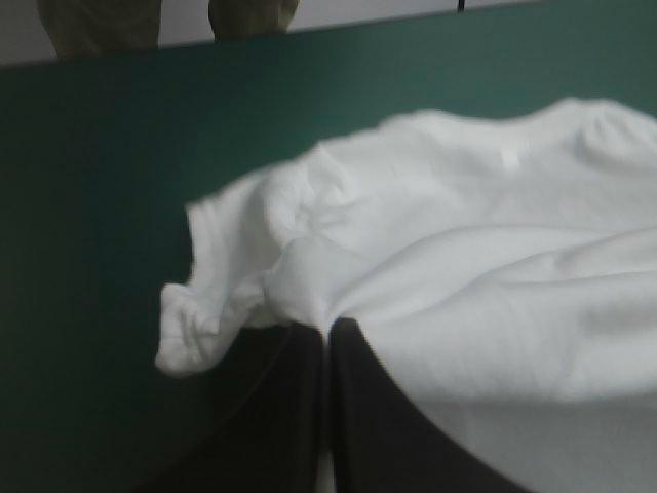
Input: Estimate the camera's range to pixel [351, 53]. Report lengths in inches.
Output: 15.8
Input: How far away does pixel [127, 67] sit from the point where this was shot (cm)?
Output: 37.7
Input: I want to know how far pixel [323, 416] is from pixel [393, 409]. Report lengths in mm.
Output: 33
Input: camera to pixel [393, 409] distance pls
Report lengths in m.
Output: 0.079
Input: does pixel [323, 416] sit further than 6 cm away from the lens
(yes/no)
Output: yes
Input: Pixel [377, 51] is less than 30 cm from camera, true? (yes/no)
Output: no
